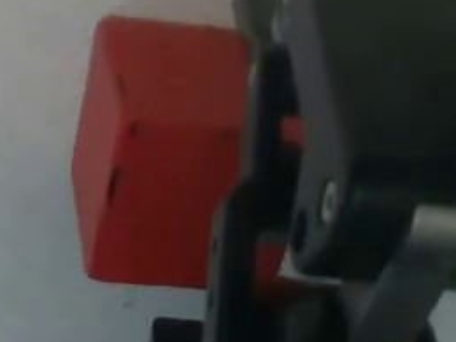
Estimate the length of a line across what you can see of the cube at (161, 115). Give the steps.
True size: about 6.6 cm
Endpoints: (141, 284), (173, 23)
Apparent size = sqrt((173 - 141)^2 + (284 - 23)^2) = 263 px
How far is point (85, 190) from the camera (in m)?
0.271
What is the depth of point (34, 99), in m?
0.283
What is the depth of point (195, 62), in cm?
25.5
